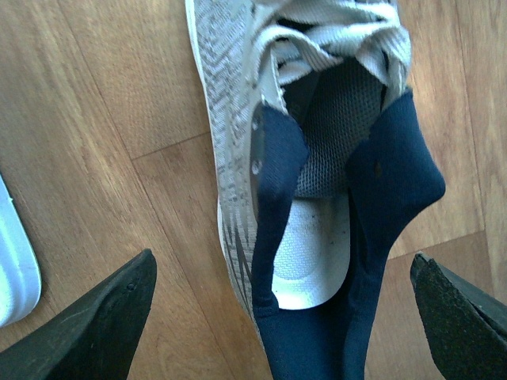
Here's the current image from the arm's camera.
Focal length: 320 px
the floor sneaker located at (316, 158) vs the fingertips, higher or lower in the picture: Higher.
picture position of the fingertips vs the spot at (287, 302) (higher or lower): Higher.
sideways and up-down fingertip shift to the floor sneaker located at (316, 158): Right 2 centimetres; up 1 centimetre.
